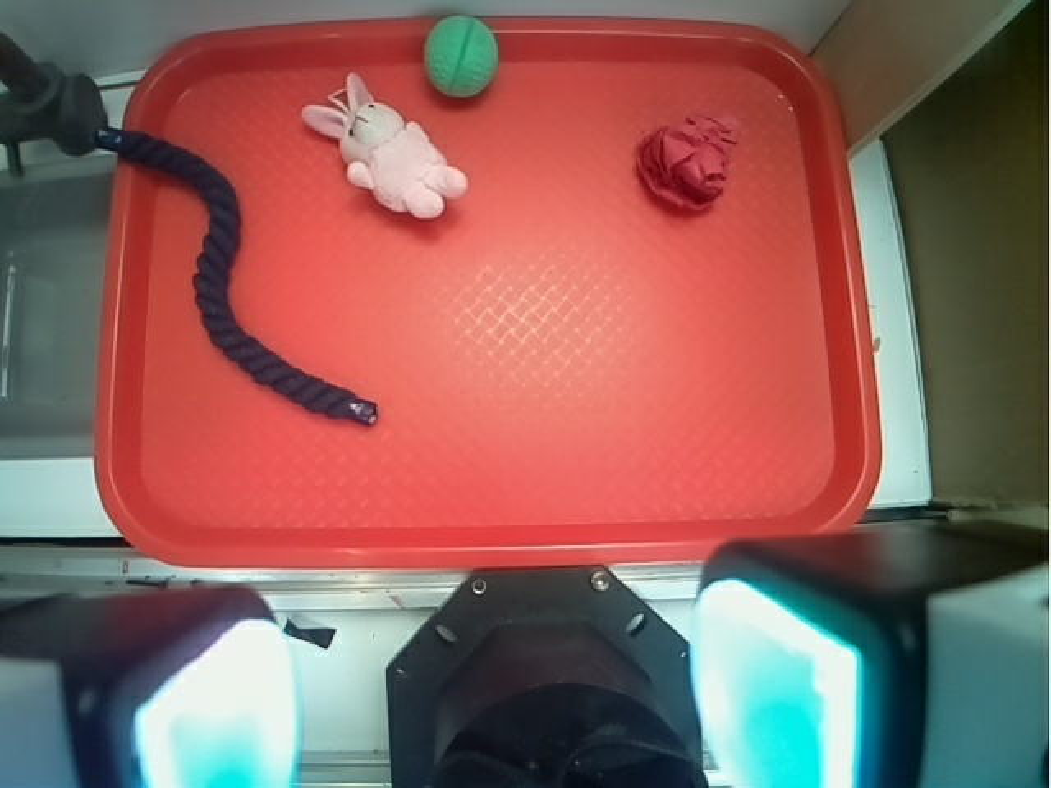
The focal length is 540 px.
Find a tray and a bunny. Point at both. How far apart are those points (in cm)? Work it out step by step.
Tray: pixel (495, 494), depth ~ 28.0 cm
Bunny: pixel (396, 156), depth ~ 26.5 cm
Offset across the image ~ 17.6 cm
Depth offset = 28.0 - 26.5 = 1.5 cm
Distance = sqrt(offset across the image**2 + depth offset**2) = sqrt(17.6**2 + 1.5**2) = 17.7 cm
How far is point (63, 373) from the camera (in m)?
0.28
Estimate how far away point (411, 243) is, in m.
0.29
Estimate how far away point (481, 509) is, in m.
0.28
